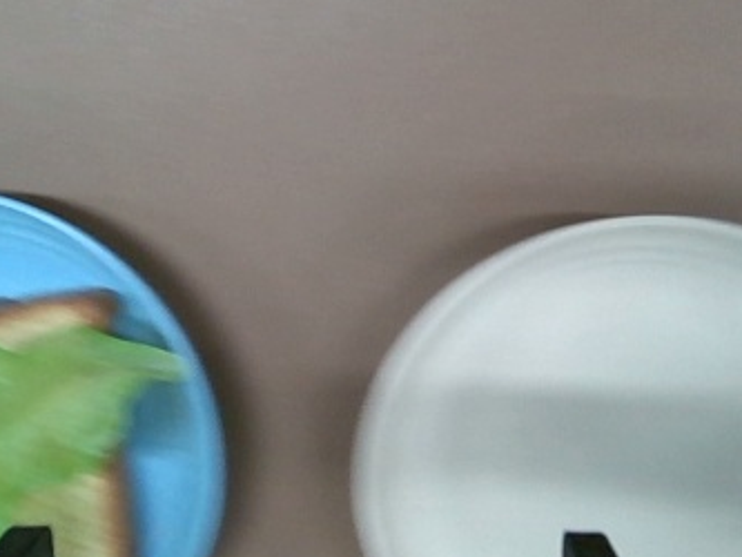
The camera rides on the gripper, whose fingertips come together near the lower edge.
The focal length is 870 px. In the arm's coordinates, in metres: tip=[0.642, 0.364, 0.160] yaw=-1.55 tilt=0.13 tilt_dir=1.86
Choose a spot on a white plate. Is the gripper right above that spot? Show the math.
White plate: pixel (656, 468)
Going straight down, the gripper lands at: (394, 333)
Gap right in the image ≈ 0.096 m
Gap up in the image ≈ -0.049 m
Image right, in the arm's axes = (cos(yaw), sin(yaw)) = (cos(-1.55), sin(-1.55)) = (0.021, -1.000)
Image up, in the arm's axes = (-sin(yaw), cos(yaw)) = (1.000, 0.021)
Move = gap right × image right + gap up × image up = 0.096 × (0.021, -1.000) + (-0.049) × (1.000, 0.021) = (-0.047, -0.097) m
Goal = tip + move = (0.642, 0.364) + (-0.047, -0.097) = (0.595, 0.267) m
Distance to move = √((-0.047)² + (-0.097)²) = 0.108 m
Lined up (within 0.02 m)? 0.108 ≥ 0.02, so no
